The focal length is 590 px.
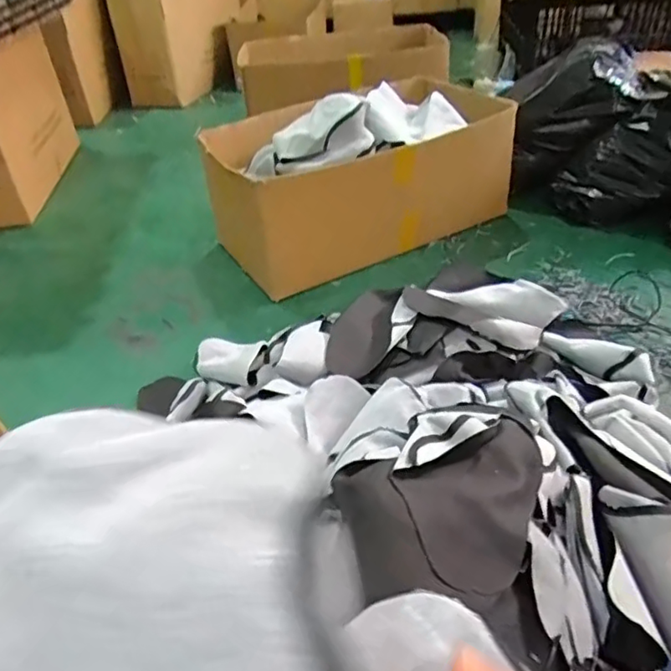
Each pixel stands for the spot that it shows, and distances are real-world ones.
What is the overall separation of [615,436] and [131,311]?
1.103m

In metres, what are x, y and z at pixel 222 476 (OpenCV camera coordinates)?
(-0.048, 0.059, 0.246)

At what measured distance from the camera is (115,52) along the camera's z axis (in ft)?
8.306

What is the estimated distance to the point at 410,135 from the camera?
1.516 metres

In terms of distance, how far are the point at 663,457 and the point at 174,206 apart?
152.5 centimetres

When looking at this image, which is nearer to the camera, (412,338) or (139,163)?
(412,338)

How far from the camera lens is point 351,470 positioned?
71.0cm

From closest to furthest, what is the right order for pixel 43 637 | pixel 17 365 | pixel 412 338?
pixel 43 637
pixel 412 338
pixel 17 365

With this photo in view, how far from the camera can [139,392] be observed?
1.257 meters

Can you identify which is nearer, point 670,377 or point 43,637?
point 43,637

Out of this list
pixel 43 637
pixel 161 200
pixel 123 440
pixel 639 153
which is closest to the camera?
pixel 43 637

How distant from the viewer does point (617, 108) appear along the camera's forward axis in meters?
1.630

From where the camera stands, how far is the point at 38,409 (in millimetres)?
1265

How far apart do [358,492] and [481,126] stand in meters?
1.124

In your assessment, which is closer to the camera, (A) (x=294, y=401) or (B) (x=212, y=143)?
(A) (x=294, y=401)

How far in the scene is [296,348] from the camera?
1.188 m

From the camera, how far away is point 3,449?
0.269 metres

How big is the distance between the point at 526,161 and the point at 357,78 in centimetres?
67.2

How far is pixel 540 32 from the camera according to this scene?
222.0cm

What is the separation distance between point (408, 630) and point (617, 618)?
42.7 centimetres

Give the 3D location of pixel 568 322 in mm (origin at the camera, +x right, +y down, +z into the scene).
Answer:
(512, -29, 1292)

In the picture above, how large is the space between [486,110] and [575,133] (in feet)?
1.108

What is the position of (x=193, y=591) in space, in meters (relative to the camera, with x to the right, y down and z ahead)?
(-0.049, 0.088, 0.202)
